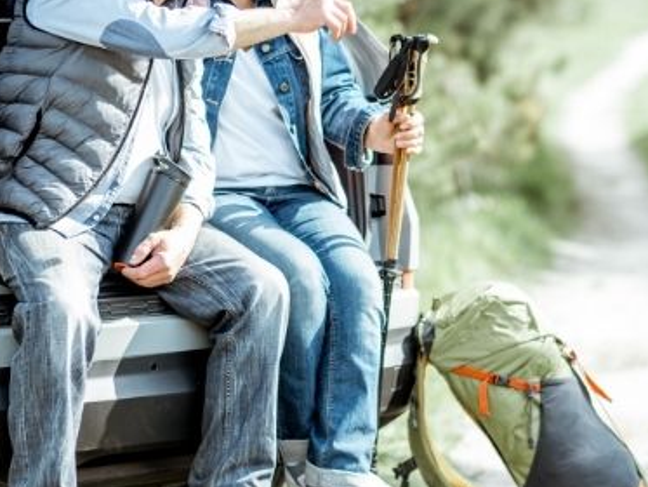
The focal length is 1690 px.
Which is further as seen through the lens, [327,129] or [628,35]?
[628,35]

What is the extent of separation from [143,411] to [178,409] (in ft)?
0.36

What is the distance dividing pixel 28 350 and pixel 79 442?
0.31m

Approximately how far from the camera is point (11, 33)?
448cm

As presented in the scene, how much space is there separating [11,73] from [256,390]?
104 cm

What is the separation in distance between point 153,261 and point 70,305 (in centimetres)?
34

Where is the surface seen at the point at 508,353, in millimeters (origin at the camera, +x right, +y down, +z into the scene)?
(568, 340, 5184)

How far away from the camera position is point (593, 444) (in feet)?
16.9

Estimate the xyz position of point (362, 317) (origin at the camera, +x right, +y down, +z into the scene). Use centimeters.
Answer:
(11, 20, 464)

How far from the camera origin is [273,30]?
14.5 feet

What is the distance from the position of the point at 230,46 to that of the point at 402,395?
4.23 ft

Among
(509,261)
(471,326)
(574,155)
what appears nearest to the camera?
(471,326)

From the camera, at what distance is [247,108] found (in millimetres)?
4938

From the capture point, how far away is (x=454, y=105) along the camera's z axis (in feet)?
41.1

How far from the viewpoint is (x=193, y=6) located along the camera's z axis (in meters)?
4.70

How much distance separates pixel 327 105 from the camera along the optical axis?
5022 mm

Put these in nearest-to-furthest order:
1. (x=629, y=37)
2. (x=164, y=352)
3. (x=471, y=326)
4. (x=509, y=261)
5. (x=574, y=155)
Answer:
(x=164, y=352), (x=471, y=326), (x=509, y=261), (x=574, y=155), (x=629, y=37)

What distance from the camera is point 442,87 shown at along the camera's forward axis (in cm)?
1310

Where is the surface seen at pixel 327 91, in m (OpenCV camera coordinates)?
(0.01, -0.45, 5.04)

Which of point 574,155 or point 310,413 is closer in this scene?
point 310,413

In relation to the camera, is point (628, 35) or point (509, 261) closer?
point (509, 261)

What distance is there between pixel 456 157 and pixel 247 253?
805 centimetres

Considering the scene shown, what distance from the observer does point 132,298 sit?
4.56m
